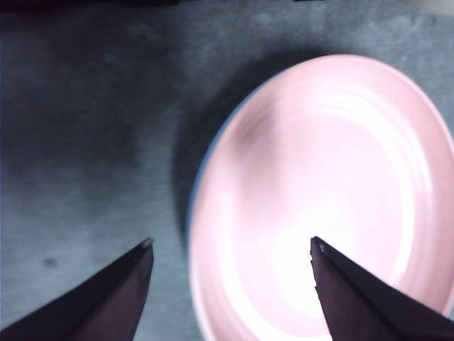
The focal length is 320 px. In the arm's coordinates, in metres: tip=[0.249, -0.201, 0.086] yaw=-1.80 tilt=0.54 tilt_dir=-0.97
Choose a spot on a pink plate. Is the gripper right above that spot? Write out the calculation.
Pink plate: pixel (335, 153)
Spot straight below the gripper: (204, 232)
Gap right in the image ≈ 0.093 m
Gap up in the image ≈ 0.043 m
Image right, in the arm's axes = (cos(yaw), sin(yaw)) = (cos(-1.80), sin(-1.80)) = (-0.227, -0.974)
Image up, in the arm's axes = (-sin(yaw), cos(yaw)) = (0.974, -0.227)
Move = gap right × image right + gap up × image up = 0.093 × (-0.227, -0.974) + 0.043 × (0.974, -0.227) = (0.021, -0.100) m
Target = tip + move = (0.249, -0.201) + (0.021, -0.100) = (0.270, -0.301) m
Length of the move = √(0.021² + (-0.100)²) = 0.102 m
Lined up (within 0.02 m)? 0.102 ≥ 0.02, so no
